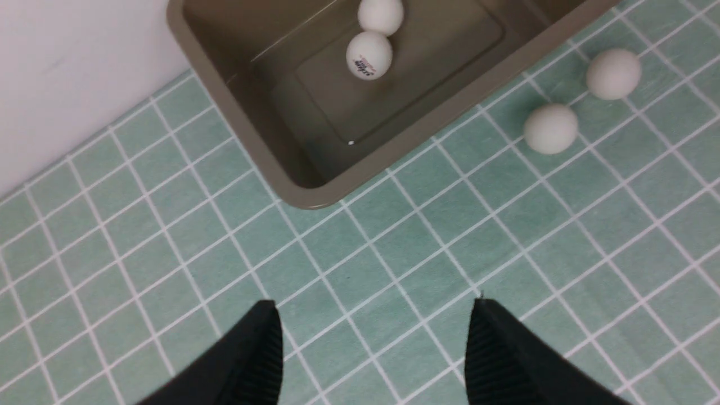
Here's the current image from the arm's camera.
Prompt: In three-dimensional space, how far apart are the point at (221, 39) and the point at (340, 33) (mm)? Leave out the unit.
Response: 111

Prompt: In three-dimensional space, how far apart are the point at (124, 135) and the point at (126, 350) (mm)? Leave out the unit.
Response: 200

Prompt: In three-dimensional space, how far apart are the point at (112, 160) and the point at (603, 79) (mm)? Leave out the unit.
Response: 437

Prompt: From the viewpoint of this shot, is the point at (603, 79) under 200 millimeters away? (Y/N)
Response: N

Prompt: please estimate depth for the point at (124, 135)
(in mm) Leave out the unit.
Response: 489

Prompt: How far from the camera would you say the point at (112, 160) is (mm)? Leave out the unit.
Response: 483

